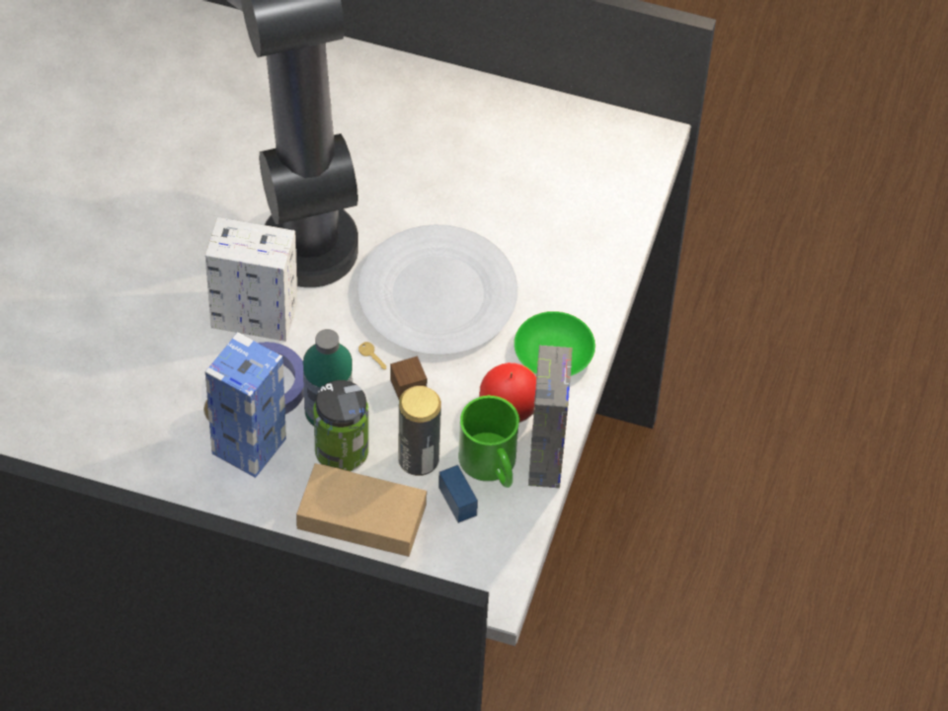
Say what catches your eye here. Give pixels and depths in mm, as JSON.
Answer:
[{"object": "box", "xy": [361, 510], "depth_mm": 3578}]

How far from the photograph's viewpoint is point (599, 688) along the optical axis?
435.2 cm

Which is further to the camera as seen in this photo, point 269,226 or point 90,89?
point 90,89

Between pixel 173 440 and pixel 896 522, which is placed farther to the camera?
pixel 896 522

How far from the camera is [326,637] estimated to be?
3.200 metres

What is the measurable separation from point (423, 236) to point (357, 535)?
1.576 feet

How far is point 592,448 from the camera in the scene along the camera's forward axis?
4597mm

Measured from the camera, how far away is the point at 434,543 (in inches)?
141.53

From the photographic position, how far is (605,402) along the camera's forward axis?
4600mm

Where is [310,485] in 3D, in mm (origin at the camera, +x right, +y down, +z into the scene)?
(-205, 163, 3596)

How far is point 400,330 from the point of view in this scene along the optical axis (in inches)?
148.21

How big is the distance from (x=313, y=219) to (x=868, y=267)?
1394mm

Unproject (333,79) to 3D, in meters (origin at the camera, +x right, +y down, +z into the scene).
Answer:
(-0.197, -0.386, 4.017)

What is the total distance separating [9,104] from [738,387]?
134.1cm

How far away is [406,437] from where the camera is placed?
3.583 metres

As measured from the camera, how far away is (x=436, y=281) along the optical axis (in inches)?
150.37

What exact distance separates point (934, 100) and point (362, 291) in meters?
1.602

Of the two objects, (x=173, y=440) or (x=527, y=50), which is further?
(x=527, y=50)
